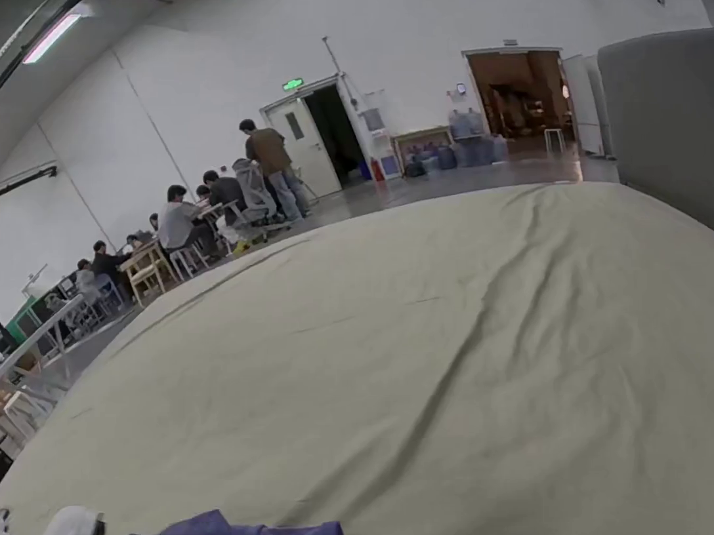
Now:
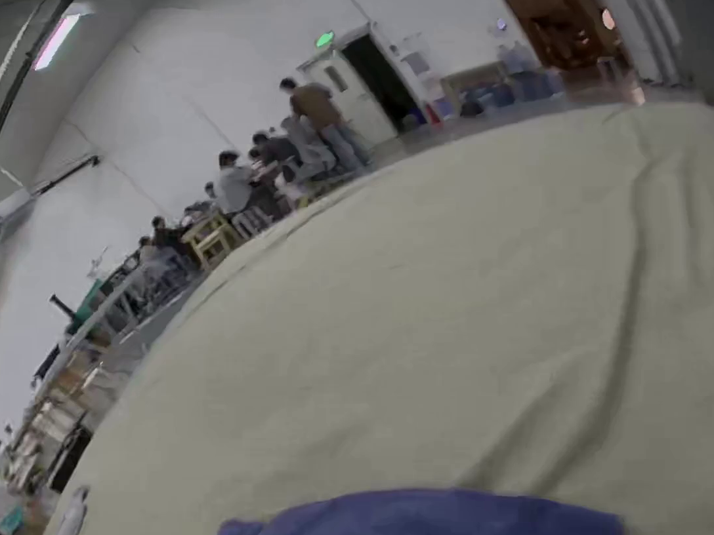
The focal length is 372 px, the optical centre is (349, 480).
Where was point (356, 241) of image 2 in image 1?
[263, 308]
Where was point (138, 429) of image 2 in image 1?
[60, 459]
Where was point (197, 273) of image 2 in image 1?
[129, 305]
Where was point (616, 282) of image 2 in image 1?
[444, 362]
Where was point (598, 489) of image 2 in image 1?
[382, 518]
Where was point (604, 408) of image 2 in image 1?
[400, 462]
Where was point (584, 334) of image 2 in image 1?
[403, 405]
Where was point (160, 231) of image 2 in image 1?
[100, 256]
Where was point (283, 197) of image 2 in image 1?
[221, 239]
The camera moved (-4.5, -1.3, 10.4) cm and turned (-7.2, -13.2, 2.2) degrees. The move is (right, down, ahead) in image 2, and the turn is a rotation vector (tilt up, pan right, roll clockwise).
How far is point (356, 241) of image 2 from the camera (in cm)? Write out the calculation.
Match in image 1: (263, 308)
Lens distortion: too large to triangulate
Depth by eye ≈ 59.5 cm
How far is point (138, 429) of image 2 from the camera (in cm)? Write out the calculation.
Match in image 1: (60, 459)
Lens distortion: too large to triangulate
Depth by eye ≈ 70.2 cm
